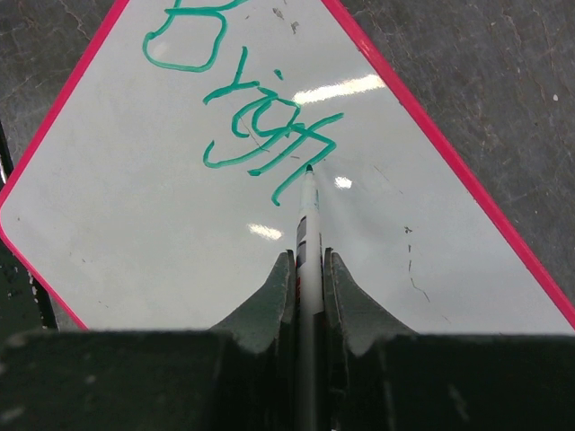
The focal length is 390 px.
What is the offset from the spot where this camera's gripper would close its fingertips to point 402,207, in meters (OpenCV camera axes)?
(0.046, -0.021, 0.038)

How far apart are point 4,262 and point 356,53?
1.088ft

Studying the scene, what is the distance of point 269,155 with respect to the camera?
0.20 metres

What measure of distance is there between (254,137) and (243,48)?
4.3cm

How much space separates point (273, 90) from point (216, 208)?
78 millimetres

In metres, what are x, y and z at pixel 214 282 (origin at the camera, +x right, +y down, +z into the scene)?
(-0.046, 0.043, 0.252)

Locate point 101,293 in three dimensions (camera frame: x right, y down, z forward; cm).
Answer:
(-13.7, 5.8, 29.8)

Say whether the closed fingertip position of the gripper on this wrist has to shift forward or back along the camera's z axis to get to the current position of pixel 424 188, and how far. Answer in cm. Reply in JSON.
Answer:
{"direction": "forward", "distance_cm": 3.1}

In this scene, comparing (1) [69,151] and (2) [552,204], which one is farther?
(2) [552,204]

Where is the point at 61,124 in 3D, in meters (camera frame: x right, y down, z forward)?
(-0.139, -0.056, 0.250)

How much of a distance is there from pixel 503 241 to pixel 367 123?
85 millimetres

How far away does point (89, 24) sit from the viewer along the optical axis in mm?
360

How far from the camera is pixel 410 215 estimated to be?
0.613 feet

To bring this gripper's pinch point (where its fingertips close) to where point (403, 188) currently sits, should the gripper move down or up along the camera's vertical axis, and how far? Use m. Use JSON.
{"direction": "up", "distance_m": 0.030}

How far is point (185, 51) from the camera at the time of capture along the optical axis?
199mm

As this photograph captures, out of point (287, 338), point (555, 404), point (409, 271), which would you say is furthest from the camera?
point (409, 271)

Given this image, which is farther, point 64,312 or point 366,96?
point 64,312

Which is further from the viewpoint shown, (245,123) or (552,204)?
(552,204)

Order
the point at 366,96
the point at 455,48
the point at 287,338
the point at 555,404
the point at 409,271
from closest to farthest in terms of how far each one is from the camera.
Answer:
the point at 555,404
the point at 287,338
the point at 366,96
the point at 409,271
the point at 455,48

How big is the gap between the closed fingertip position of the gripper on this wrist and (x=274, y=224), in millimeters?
74

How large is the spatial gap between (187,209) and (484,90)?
0.35 m

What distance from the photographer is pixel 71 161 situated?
0.846 feet

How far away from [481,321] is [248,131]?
15.3 centimetres

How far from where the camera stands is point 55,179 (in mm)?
270

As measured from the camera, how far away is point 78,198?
26.8cm

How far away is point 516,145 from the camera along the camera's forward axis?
0.41m

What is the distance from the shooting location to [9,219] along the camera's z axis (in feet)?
1.00
